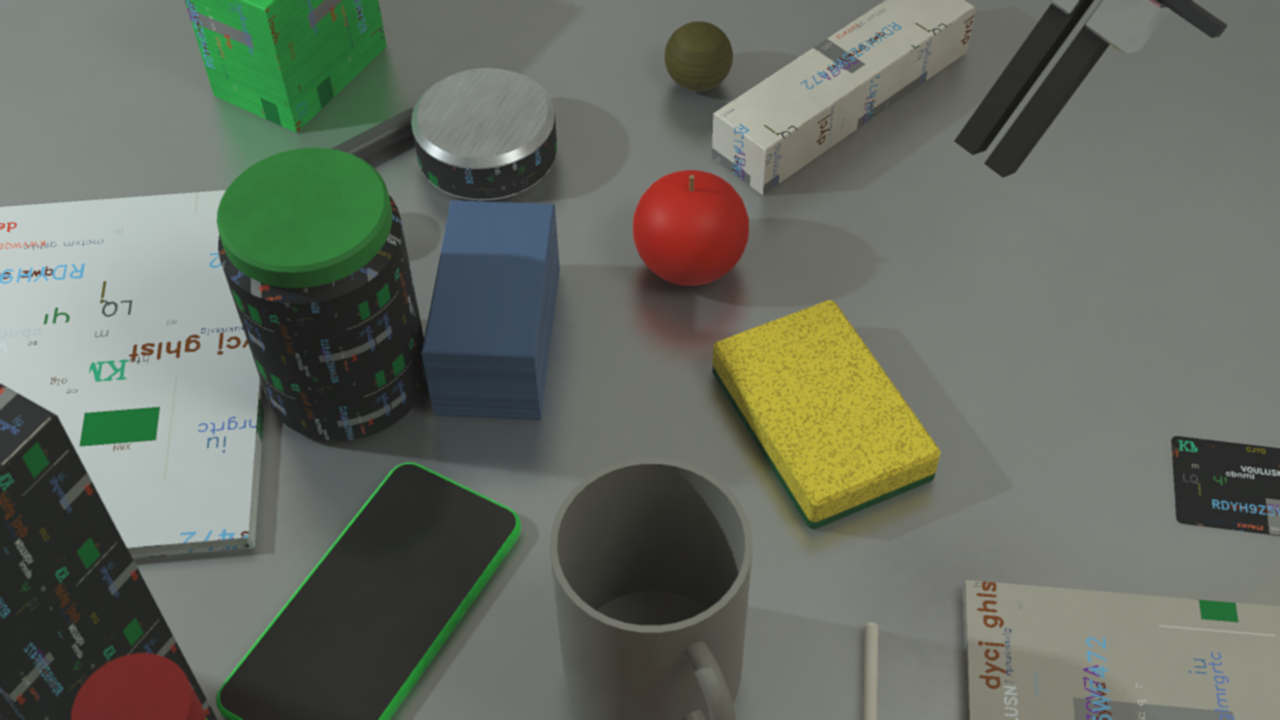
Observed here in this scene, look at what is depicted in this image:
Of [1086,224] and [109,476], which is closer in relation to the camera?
[109,476]

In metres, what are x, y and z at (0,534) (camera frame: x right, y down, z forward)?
(-0.196, 0.054, 0.474)

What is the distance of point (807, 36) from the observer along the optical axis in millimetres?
1004

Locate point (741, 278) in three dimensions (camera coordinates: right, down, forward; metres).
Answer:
(0.058, -0.046, 0.877)

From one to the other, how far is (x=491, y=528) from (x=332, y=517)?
0.08 metres

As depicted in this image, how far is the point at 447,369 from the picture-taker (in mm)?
786

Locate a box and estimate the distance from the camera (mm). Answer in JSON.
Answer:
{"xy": [837, 87], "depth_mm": 918}

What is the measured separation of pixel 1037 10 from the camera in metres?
1.02

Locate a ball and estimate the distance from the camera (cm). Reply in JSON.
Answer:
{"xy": [698, 56], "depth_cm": 94.0}

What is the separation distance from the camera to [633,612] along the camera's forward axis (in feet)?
2.43

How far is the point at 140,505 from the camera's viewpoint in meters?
0.78

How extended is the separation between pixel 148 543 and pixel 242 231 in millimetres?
167

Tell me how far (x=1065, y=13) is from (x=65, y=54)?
2.167 ft

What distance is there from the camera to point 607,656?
638 millimetres

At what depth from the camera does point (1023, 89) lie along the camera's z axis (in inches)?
25.88

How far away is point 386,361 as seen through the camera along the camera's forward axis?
77.2cm

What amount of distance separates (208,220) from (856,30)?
406mm

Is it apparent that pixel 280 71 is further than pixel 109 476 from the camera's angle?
Yes

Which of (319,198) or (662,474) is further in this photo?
(319,198)
